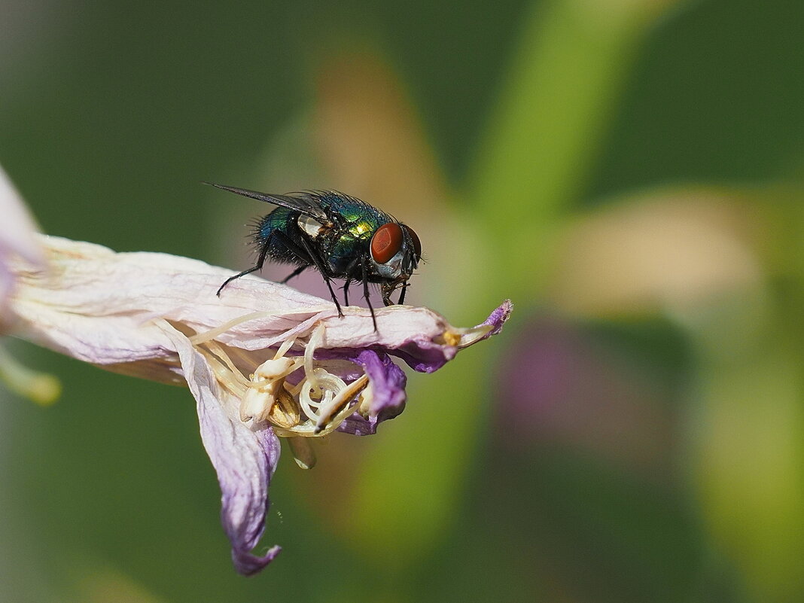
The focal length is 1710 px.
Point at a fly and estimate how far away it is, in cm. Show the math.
Position in the image: (335, 242)
Edge pixels: (205, 182), (415, 266)
Apparent size = sqrt((415 - 205)^2 + (266 - 182)^2) = 226 px
True size ≈ 1.0 cm
Depth = focal length * true size / apparent size = 1710 * 1.0 / 226 = 7.6 cm
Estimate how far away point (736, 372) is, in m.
0.093
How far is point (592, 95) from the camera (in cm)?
9.6
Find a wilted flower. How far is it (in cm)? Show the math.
Position in the image: (236, 357)
Edge pixels: (14, 293), (400, 405)
Apparent size = sqrt((400 - 14)^2 + (405 - 293)^2) = 402 px
True size ≈ 1.5 cm
Depth = focal length * true size / apparent size = 1710 * 1.5 / 402 = 6.4 cm
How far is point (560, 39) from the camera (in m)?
0.096
